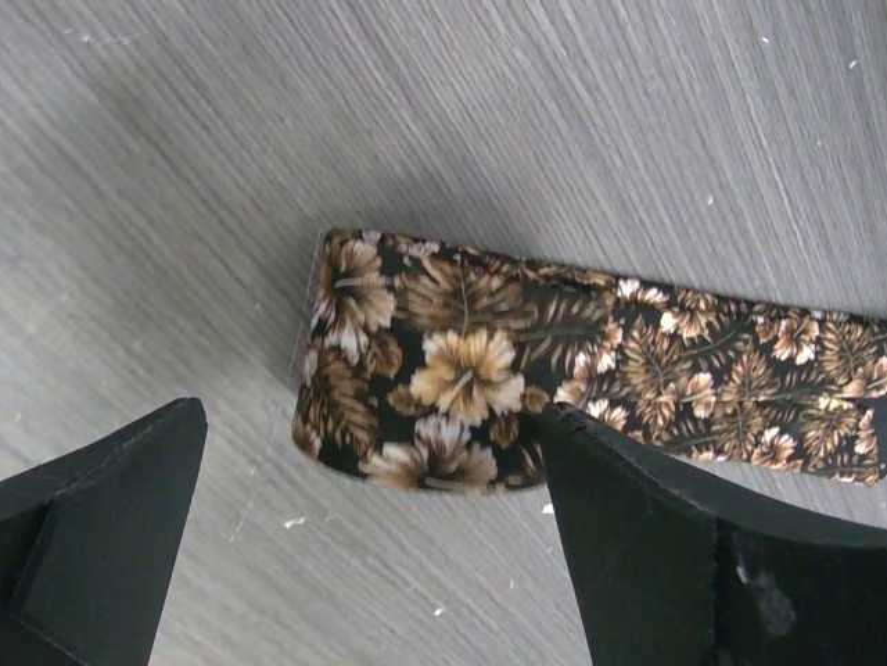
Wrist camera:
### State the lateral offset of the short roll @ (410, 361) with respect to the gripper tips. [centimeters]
right: 1.1

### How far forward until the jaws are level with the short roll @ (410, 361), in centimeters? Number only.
1.0

